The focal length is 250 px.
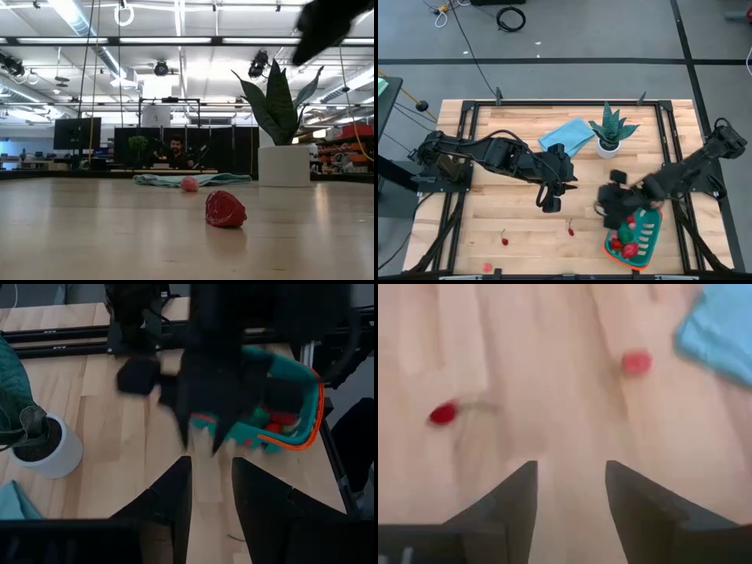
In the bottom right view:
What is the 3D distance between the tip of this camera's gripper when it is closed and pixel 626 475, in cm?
2.6

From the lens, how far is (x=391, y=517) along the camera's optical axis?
226mm

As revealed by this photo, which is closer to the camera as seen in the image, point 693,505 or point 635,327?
point 693,505

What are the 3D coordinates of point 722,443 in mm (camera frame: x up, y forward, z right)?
(-21, 276, 167)

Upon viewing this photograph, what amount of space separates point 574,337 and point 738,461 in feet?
0.729

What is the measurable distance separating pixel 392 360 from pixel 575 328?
20.9 cm

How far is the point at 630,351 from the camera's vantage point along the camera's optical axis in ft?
0.969

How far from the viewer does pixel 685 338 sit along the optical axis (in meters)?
0.298

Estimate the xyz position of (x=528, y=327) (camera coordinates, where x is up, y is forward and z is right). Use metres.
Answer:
(0.113, 0.292, -0.043)

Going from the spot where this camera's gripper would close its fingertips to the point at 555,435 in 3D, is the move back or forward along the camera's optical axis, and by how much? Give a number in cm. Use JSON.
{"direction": "forward", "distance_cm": 15.2}

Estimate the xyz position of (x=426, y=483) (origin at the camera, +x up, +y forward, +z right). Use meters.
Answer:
(-0.058, 0.237, -0.135)

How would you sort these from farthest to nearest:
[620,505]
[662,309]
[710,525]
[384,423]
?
[662,309] → [384,423] → [620,505] → [710,525]

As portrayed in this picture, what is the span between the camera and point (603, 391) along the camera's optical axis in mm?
279

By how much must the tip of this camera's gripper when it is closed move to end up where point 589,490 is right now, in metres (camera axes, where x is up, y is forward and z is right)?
(-0.047, 0.141, 0.019)

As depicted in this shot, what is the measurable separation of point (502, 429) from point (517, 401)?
0.035m

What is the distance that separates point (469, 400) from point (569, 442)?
115 mm

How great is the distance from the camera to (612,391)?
280 millimetres

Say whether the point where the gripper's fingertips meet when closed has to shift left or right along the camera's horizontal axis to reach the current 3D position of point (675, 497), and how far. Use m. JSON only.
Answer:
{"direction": "right", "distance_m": 0.027}

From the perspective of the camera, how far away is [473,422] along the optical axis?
0.257 metres

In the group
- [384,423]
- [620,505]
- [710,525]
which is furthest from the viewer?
[384,423]

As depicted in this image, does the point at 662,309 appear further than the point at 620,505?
Yes

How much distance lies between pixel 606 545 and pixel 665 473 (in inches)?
3.63

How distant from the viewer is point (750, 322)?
1.007 ft

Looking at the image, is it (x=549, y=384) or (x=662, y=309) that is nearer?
(x=549, y=384)

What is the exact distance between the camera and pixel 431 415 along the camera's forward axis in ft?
0.816

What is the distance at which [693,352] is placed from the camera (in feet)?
0.974

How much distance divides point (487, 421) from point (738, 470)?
26.6cm
